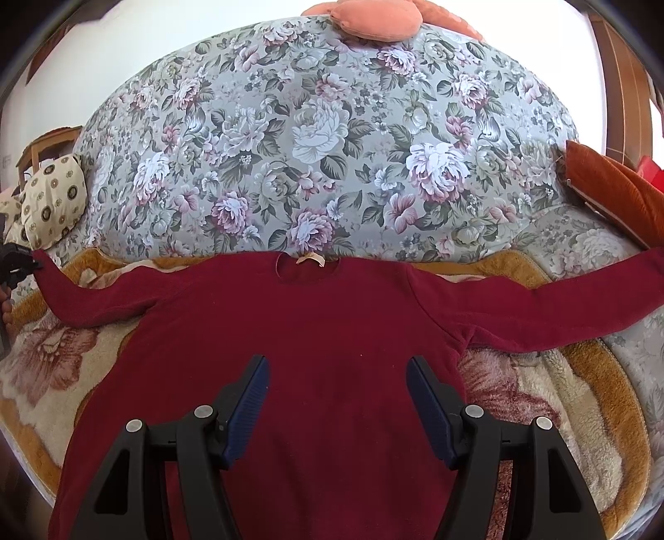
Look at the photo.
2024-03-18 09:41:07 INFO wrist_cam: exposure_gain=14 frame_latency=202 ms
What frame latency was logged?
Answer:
202 ms
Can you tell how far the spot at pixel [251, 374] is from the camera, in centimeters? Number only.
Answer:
9.6
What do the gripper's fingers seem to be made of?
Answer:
Black plastic
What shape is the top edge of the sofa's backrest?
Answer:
It looks curved, like an arch.
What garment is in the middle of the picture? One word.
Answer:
Sweater
